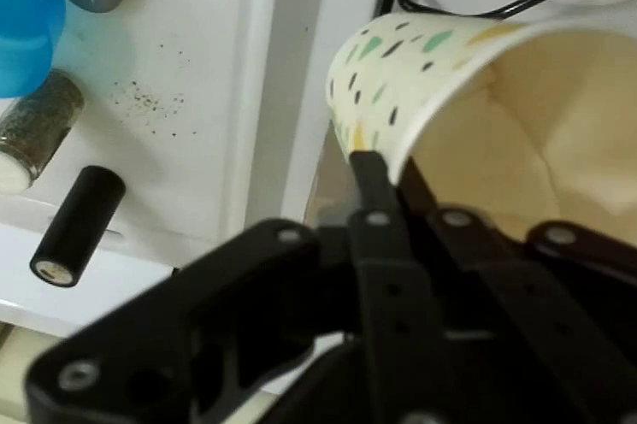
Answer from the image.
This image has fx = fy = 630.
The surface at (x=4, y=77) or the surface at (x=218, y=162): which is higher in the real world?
surface at (x=4, y=77)
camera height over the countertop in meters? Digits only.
0.330
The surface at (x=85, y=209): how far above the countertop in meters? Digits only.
0.044
